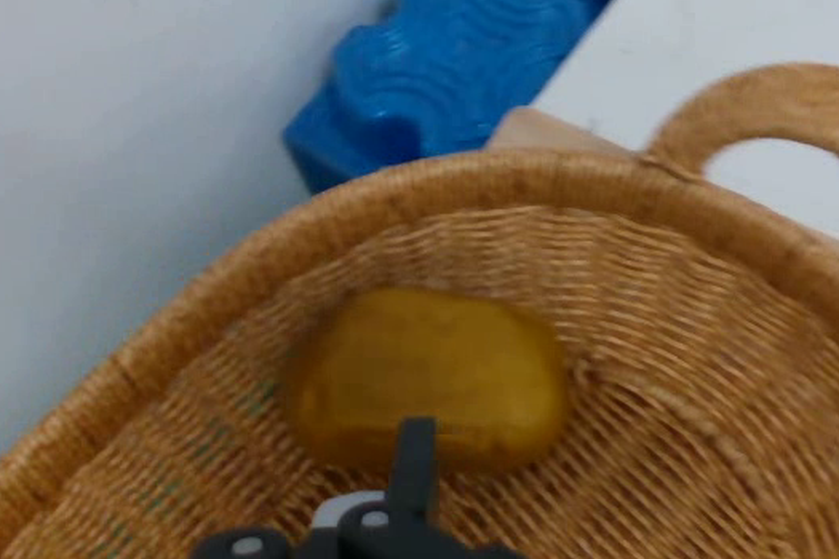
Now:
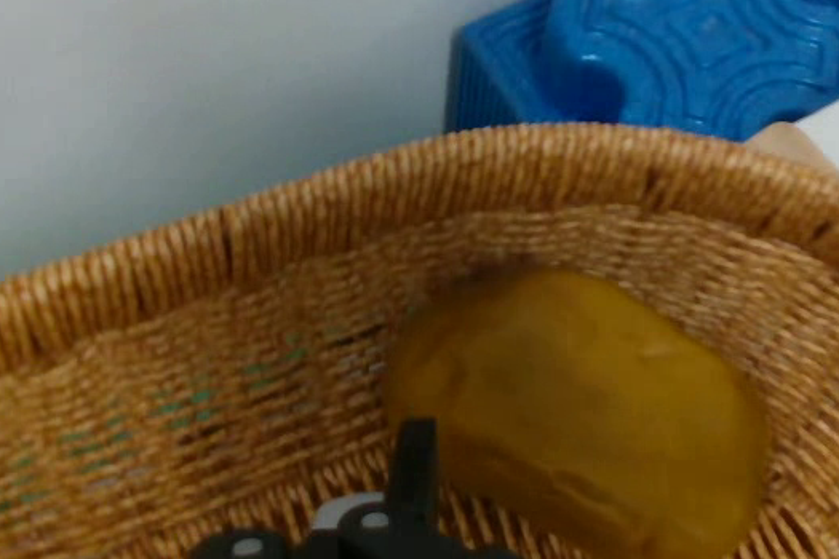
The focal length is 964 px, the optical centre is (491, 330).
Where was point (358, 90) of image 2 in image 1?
[226, 216]
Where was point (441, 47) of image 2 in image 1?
[275, 154]
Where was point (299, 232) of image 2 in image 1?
[171, 347]
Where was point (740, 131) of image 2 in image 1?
hidden
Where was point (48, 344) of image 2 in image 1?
[43, 491]
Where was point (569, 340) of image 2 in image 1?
[389, 335]
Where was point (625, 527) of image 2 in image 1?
[477, 439]
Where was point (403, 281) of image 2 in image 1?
[269, 348]
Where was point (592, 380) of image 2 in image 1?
[414, 354]
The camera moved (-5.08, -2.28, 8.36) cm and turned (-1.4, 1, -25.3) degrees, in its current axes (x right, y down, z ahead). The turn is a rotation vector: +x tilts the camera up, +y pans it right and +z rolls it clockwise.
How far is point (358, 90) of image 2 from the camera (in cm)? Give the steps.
In image 1: (226, 216)
Lens distortion: small
With the camera's turn undone = (226, 216) rotated by (1.4, -1, 25.3) degrees = (287, 85)
Disparity in x = 287 - 358 = -71 px
Pixels from centre = 287 - 491 = -204 px
Depth = (focal length * move right - pixels from centre * move ahead) / disparity = (964 * (-5.08) - (-204) * 8.36) / (-71) = (-4897.12 - (-1705.44)) / (-71) = -3191.68 / (-71) = 45.0 cm
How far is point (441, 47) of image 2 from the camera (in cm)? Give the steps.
In image 1: (275, 154)
Lens distortion: small
With the camera's turn undone = (275, 154) rotated by (1.4, -1, 25.3) degrees = (359, 50)
Disparity in x = 359 - 441 = -82 px
Pixels from centre = 359 - 491 = -132 px
Depth = (focal length * move right - pixels from centre * move ahead) / disparity = (964 * (-5.08) - (-132) * 8.36) / (-82) = (-4897.12 - (-1103.52)) / (-82) = -3793.6 / (-82) = 46.3 cm
